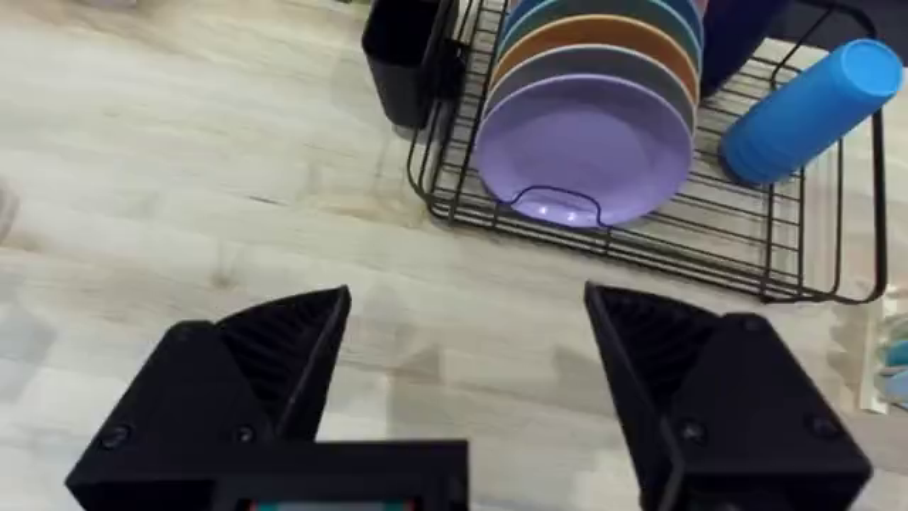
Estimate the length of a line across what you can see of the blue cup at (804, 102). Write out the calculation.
Actual span: about 6.4 cm
Edge pixels: (788, 81), (834, 141)
Span in pixels = sqrt((834 - 788)^2 + (141 - 81)^2) = 76 px
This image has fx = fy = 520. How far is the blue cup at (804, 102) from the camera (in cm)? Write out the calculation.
Distance = focal length * actual span / span in pixels = 520 * 6.4 / 76 = 43.8 cm
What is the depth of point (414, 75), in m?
0.41
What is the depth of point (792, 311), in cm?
50.3
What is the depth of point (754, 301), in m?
0.50
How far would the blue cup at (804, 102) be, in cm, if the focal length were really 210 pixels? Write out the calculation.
Distance = focal length * actual span / span in pixels = 210 * 6.4 / 76 = 17.7 cm
